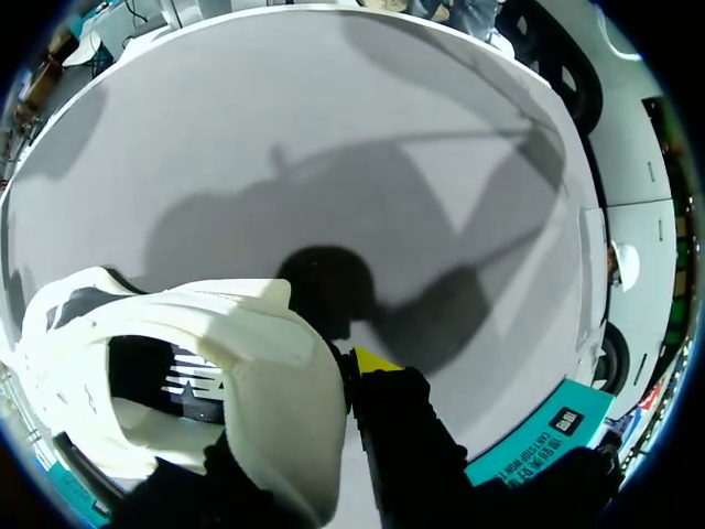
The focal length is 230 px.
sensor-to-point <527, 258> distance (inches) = 8.0
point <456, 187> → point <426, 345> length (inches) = 5.4
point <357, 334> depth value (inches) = 6.4
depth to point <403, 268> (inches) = 6.7
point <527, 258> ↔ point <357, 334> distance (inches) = 8.2
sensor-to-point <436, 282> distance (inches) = 6.9
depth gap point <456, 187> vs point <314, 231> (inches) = 1.0
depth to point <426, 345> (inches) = 6.9
